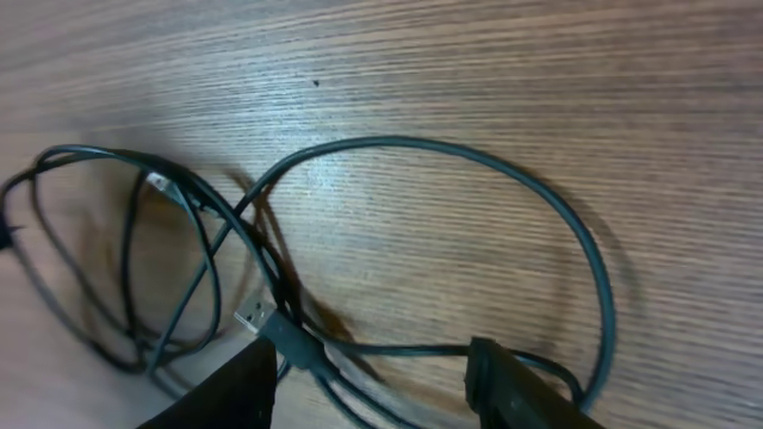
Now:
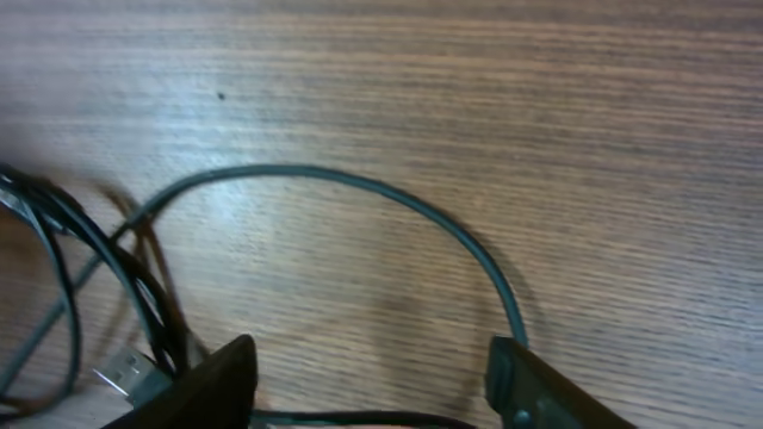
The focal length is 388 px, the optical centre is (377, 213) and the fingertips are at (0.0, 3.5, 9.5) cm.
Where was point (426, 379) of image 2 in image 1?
[511, 325]
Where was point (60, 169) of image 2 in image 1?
[193, 158]
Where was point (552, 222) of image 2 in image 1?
[637, 171]
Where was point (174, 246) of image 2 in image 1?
[285, 215]
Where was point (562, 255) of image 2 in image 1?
[649, 203]
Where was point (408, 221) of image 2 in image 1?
[489, 179]
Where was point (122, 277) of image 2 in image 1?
[249, 243]
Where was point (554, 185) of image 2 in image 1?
[639, 133]
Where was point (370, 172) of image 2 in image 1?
[451, 137]
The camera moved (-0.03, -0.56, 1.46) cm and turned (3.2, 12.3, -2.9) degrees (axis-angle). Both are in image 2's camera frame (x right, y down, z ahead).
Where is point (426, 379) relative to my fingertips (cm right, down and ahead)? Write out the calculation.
Match in image 1: (511, 325)
Lens distortion: small
Without the rotation = (511, 325) rotated by (-3.2, -12.3, 2.9) degrees = (418, 347)
Disparity in y = 347 - 379 = -32 px
Pixels from centre = 347 - 213 = 134 px
Depth = (focal length * move down - pixels from centre * move ahead) / disparity = (388 * (-0.56) - 134 * 1.46) / (-32) = (-217.28 - 195.64) / (-32) = -412.92 / (-32) = 12.9 cm
Right of the camera = (x - centre x) * depth / focal length = (426 - 377) * 12.9 / 388 = 1.6 cm
Down from the camera = (y - centre y) * depth / focal length = (379 - 213) * 12.9 / 388 = 5.5 cm
From the fingertips = (right, down, depth) - fingertips = (1.6, 5.5, 12.9) - (0.0, 3.5, 9.5) = (1.6, 2.0, 3.4) cm
Between the fingers? no
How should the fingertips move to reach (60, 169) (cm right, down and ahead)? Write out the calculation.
Match in image 1: (193, 158)
Lens distortion: small, but the parallax is too slight for a reliable depth
Depth by eye ~ 15.9 cm
Right of the camera ~ -13.2 cm
Down from the camera ~ -1.8 cm
From the fingertips = (right, down, depth) - fingertips = (-13.2, -1.8, 15.9) - (0.0, 3.5, 9.5) = (-13.2, -5.3, 6.4) cm
Between the fingers? no
